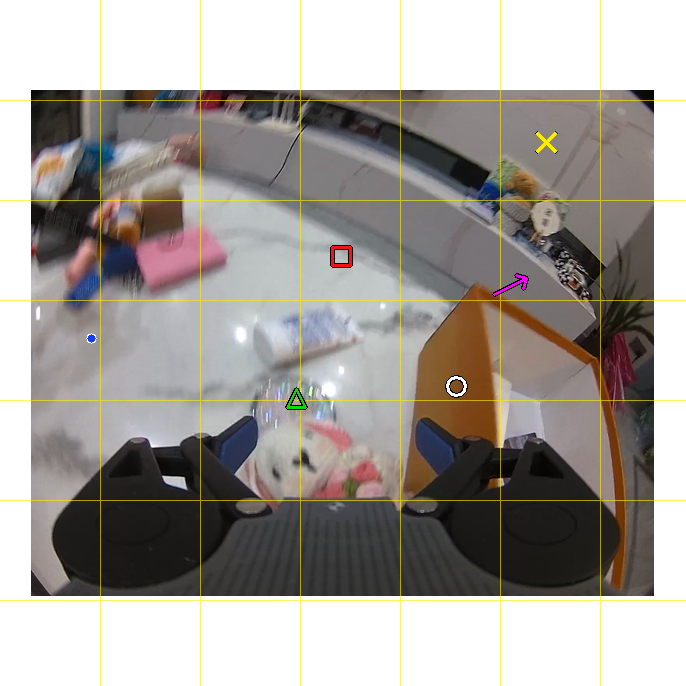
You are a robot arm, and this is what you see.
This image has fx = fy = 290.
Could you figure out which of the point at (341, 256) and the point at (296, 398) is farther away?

The point at (341, 256) sits farther back.

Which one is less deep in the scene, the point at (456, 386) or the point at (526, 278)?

The point at (456, 386) is the nearer one.

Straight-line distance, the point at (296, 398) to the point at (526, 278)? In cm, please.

~118.8 cm

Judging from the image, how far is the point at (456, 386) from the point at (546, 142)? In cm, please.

About 131.9 cm, straight-line.

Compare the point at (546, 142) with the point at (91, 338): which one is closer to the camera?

The point at (91, 338) sits closer.

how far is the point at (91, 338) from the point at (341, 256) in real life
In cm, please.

That's roughly 32.8 cm.

